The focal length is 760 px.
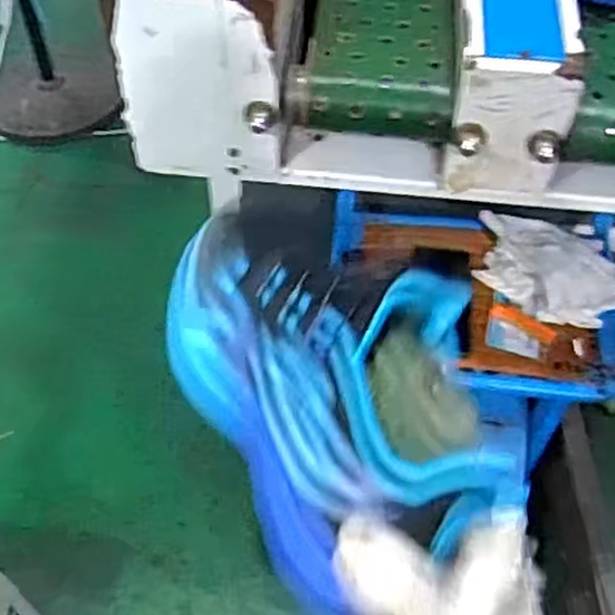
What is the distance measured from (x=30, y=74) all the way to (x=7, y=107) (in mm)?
129

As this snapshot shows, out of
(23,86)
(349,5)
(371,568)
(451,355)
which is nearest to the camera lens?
(371,568)

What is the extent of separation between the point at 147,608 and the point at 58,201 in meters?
1.104

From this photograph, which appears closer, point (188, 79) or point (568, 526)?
point (188, 79)

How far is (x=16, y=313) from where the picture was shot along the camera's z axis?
189.4cm

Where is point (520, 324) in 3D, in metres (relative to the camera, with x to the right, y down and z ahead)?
(0.258, 0.020, 0.930)

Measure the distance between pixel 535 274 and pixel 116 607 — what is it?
906mm

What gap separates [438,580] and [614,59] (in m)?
0.570

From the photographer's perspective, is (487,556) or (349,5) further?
(349,5)

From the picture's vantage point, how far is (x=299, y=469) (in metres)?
0.366

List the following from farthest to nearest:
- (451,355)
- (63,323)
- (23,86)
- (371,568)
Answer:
(23,86) > (63,323) > (451,355) > (371,568)

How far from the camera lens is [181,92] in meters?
0.694

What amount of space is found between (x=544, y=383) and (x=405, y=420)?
0.631 meters

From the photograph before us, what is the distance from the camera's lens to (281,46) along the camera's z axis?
0.653 meters

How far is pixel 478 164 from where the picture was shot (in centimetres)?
72.9

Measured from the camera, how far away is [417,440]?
1.088 ft

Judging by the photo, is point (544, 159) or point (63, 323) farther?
point (63, 323)

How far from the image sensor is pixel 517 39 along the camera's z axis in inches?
26.15

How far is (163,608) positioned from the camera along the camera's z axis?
1.297 m

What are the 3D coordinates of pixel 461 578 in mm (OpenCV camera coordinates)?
(68, 121, 342)

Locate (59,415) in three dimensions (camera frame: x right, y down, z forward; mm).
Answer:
(-498, 218, 1535)

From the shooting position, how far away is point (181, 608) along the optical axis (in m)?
1.298

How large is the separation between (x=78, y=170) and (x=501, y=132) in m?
1.553
